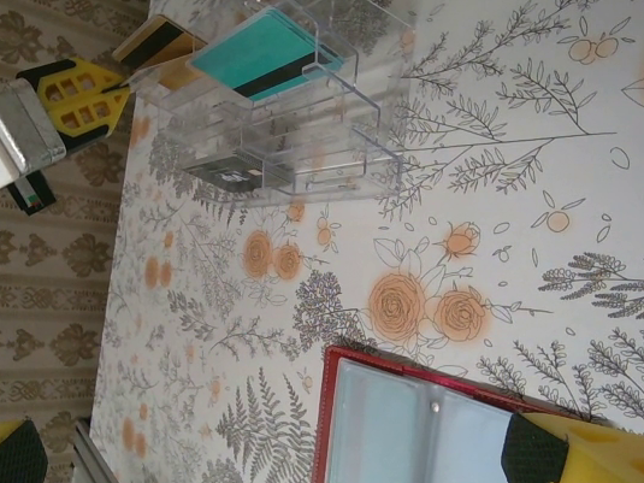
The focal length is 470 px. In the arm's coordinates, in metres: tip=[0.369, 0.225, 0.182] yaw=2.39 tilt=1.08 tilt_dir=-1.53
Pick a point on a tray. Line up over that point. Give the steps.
Tray: pixel (326, 116)
Spot straight below the gripper: (597, 398)
Error right in the picture: about -0.139 m
Error up in the picture: about 0.193 m
Picture right, in the arm's axes = (cos(yaw), sin(yaw)) = (cos(2.39), sin(2.39)) = (-0.731, 0.683)
Picture up, in the arm's axes = (-sin(yaw), cos(yaw)) = (-0.683, -0.731)
Move = error right * picture right + error up * picture up = -0.139 * (-0.731, 0.683) + 0.193 * (-0.683, -0.731) = (-0.030, -0.236) m
Goal = tip + move = (0.369, 0.225) + (-0.030, -0.236) = (0.339, -0.011) m
Length of the move = sqrt((-0.030)^2 + (-0.236)^2) = 0.238 m
Lined up before the move (within 0.02 m)? 0.238 >= 0.02, so no
